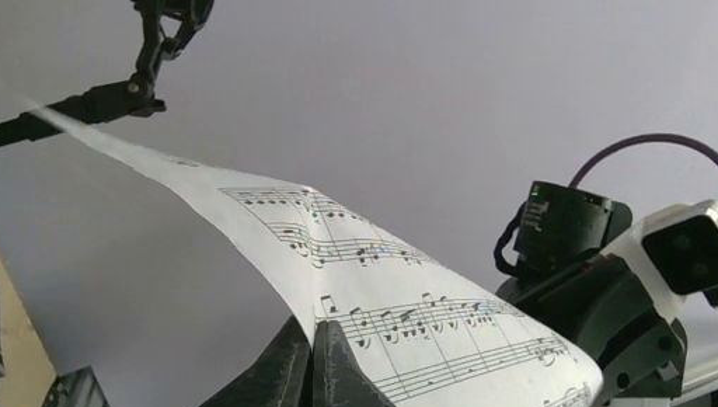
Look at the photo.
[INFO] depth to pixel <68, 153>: 59.6 centimeters
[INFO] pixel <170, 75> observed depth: 60.2 centimeters
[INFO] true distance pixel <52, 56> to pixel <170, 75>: 10.9 centimeters
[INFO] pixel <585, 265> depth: 34.7 centimeters
